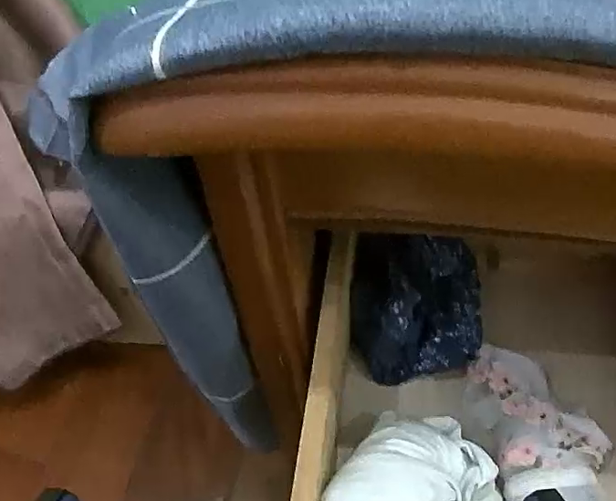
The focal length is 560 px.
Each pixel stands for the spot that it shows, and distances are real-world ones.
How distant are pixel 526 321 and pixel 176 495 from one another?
0.41 metres

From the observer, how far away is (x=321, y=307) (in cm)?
28.1

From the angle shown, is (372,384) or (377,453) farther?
(372,384)

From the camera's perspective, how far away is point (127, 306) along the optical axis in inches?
24.29

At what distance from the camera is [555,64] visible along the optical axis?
136mm

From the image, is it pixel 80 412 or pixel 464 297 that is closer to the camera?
pixel 464 297

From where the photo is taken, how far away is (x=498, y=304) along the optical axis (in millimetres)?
353

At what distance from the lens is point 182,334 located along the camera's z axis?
0.27 metres

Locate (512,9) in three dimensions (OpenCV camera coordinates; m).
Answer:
(0.051, -0.063, 0.129)

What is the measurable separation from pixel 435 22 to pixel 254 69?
0.165 feet

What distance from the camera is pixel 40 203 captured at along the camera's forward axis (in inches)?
19.85

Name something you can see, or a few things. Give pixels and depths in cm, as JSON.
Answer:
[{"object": "open drawer", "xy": [318, 411], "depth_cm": 24.2}]

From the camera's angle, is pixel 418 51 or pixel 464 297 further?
pixel 464 297

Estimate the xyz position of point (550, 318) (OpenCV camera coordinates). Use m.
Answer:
(0.159, 0.041, 0.343)

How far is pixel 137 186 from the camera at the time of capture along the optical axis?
19.4 centimetres

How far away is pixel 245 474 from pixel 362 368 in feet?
0.98

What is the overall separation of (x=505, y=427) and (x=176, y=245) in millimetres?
189

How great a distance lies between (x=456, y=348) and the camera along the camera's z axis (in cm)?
30.0
